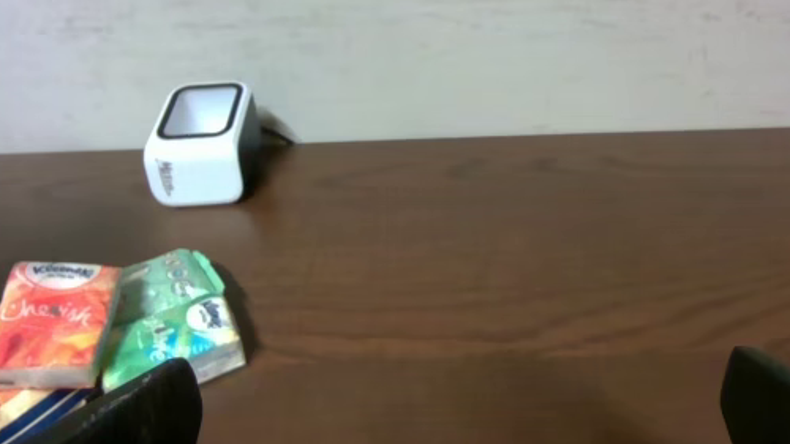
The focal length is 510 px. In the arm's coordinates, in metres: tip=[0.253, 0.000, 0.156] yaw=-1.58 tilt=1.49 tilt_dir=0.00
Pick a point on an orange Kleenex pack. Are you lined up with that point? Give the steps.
Orange Kleenex pack: at (40, 346)
Where the gripper would land if lowered straight down: below the picture
Offset right in the picture ~ -0.217 m
Offset up in the picture ~ 0.126 m
Picture right, in the arm's axes = (cos(yaw), sin(yaw)) = (cos(-1.58), sin(-1.58)) = (-0.009, -1.000)
Picture up, in the arm's axes = (-sin(yaw), cos(yaw)) = (1.000, -0.009)
Move = offset right * picture right + offset up * picture up = -0.217 * (-0.009, -1.000) + 0.126 * (1.000, -0.009) = (0.128, 0.216) m
Target = tip + move = (0.253, 0.000) + (0.128, 0.216) = (0.381, 0.216) m
Distance to move = sqrt(0.128**2 + 0.216**2) = 0.251 m
Lined up (within 0.02 m)? 0.251 >= 0.02, so no
